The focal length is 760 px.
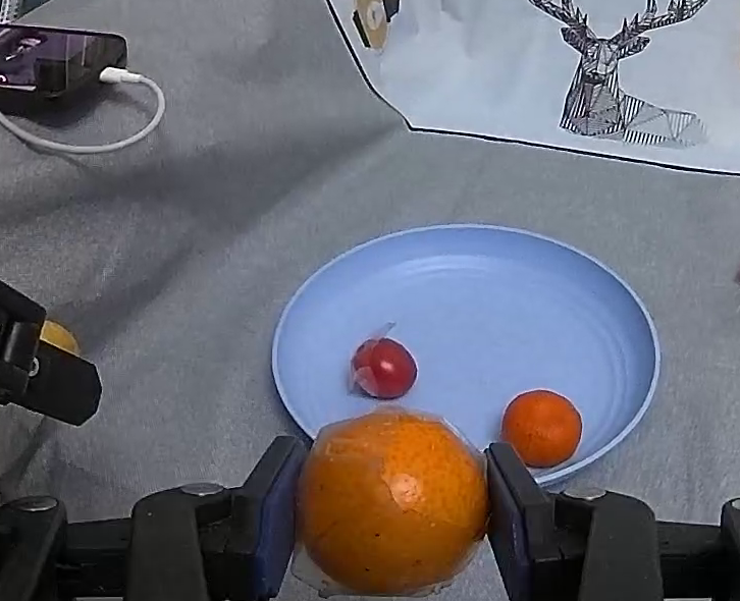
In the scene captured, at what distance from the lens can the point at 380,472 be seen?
0.392 feet

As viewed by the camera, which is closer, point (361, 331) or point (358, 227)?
point (361, 331)

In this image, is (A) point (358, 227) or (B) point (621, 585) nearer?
(B) point (621, 585)

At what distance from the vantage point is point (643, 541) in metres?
0.084

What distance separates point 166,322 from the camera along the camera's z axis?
1.418ft

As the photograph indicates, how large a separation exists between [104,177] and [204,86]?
9.9cm

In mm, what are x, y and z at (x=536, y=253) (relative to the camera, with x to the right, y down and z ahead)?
(99, -28, 444)

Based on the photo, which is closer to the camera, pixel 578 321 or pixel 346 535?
pixel 346 535

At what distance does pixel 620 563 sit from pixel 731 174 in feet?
1.724

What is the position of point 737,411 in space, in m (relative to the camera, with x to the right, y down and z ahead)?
(0.188, 0.058, 0.357)

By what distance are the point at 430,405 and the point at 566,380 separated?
0.233 ft

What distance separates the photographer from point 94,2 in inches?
17.78

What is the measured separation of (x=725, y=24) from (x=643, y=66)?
0.274ft

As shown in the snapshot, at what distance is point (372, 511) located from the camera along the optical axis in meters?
0.117

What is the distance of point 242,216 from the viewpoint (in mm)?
485

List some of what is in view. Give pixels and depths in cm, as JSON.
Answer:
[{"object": "big orange", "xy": [393, 502], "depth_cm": 11.7}]

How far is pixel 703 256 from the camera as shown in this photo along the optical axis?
0.464 meters

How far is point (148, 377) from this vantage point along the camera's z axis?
1.313ft
